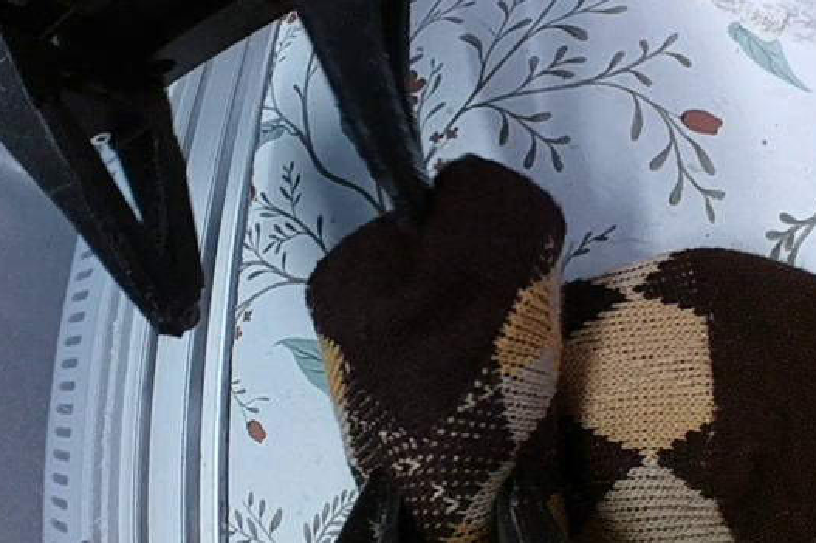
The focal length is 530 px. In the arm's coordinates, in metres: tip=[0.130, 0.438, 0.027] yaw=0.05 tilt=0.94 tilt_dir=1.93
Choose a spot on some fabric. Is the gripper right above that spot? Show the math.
Fabric: pixel (815, 175)
Going straight down, the gripper lands at: (450, 488)
Gap right in the image ≈ 0.089 m
Gap up in the image ≈ 0.062 m
Image right, in the arm's axes = (cos(yaw), sin(yaw)) = (cos(0.05), sin(0.05)) = (0.999, 0.050)
Image up, in the arm's axes = (-sin(yaw), cos(yaw)) = (-0.050, 0.999)
Move = gap right × image right + gap up × image up = 0.089 × (0.999, 0.050) + 0.062 × (-0.050, 0.999) = (0.086, 0.066) m
Goal = tip + move = (0.130, 0.438) + (0.086, 0.066) = (0.216, 0.504) m
Length of the move = √(0.086² + 0.066²) = 0.108 m
Lined up (within 0.02 m)? 0.108 ≥ 0.02, so no
